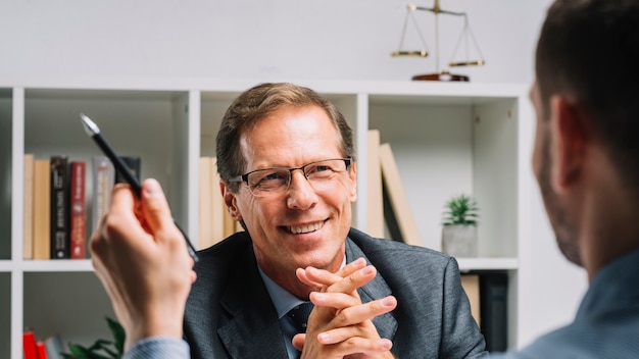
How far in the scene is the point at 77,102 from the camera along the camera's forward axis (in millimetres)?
2588

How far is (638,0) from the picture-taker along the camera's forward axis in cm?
66

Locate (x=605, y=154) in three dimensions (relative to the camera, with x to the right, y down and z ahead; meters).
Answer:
(0.22, -0.02, 0.65)

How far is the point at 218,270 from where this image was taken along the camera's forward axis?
72.9 inches

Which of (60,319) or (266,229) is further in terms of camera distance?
(60,319)

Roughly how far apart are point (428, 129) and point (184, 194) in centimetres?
88

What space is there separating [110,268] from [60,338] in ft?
6.53

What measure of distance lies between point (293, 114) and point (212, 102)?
80 cm

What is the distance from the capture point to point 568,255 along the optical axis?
73 cm

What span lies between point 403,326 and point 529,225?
32.4 inches

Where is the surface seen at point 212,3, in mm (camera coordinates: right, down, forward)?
(-329, -543, 2652)

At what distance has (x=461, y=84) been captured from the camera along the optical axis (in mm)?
2480

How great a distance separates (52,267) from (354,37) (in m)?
1.17

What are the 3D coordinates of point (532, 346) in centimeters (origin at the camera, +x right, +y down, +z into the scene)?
(16, 13, 65)

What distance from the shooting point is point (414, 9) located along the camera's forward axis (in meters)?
2.76

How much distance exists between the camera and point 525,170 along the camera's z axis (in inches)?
98.4

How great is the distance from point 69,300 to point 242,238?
885 mm

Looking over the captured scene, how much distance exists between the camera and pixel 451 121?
2.83 meters

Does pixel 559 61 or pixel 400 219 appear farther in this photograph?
pixel 400 219

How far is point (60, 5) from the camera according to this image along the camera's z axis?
8.38 feet

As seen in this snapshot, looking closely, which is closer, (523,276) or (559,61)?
(559,61)

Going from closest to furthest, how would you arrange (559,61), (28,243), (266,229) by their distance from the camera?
1. (559,61)
2. (266,229)
3. (28,243)

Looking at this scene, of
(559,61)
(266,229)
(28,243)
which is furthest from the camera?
(28,243)
